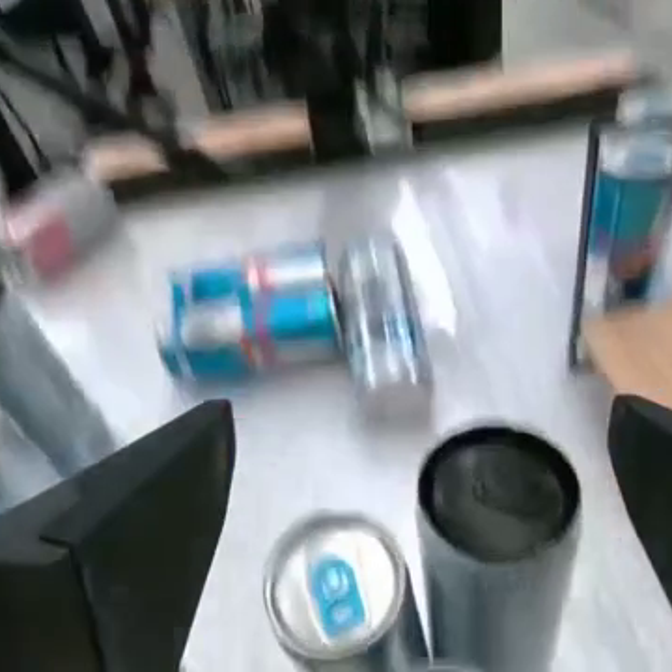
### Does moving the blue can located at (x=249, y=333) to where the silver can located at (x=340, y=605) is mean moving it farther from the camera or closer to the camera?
Closer.

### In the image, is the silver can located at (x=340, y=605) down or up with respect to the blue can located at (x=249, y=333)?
Down.

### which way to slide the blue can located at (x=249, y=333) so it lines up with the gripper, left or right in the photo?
Right.

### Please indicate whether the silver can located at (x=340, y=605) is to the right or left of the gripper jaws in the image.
Left.

